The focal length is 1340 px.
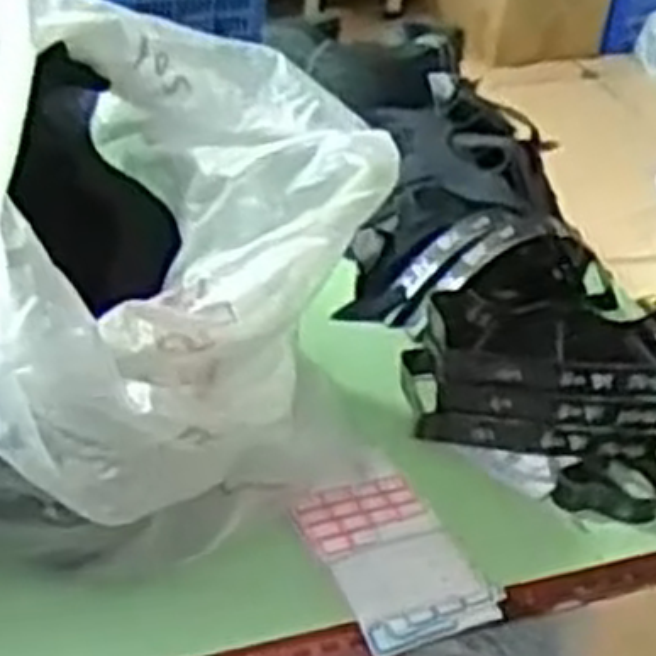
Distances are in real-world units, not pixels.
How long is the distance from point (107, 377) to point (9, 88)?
21.6 centimetres

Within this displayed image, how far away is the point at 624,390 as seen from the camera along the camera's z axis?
1204 millimetres

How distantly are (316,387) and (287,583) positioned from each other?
235 mm

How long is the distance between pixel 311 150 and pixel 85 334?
0.928 feet

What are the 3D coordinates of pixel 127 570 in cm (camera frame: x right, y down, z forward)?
(-16.5, 19.9, 108.3)

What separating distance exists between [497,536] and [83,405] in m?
0.449

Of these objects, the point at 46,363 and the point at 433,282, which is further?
the point at 433,282

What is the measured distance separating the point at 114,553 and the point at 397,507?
0.855 ft

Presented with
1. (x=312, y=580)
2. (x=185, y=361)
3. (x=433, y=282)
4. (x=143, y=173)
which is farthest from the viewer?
(x=433, y=282)

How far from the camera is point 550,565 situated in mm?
1172

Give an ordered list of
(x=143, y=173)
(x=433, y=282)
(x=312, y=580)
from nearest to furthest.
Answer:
(x=312, y=580)
(x=143, y=173)
(x=433, y=282)

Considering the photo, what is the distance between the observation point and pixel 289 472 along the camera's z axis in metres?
1.121

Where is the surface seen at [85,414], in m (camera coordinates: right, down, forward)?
(-0.166, 0.059, 0.912)

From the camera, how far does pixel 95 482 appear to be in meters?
0.947

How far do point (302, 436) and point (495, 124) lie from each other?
54.7 centimetres

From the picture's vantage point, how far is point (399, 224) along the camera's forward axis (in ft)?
4.747

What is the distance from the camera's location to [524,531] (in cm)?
120.0

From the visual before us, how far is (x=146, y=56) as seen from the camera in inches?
44.02

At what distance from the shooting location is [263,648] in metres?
1.053

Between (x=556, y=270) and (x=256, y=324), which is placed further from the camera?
(x=556, y=270)

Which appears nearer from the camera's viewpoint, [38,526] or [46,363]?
[46,363]

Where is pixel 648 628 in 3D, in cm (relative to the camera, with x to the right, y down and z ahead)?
(48.8, 45.6, 199.7)

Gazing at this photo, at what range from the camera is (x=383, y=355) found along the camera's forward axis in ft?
4.584
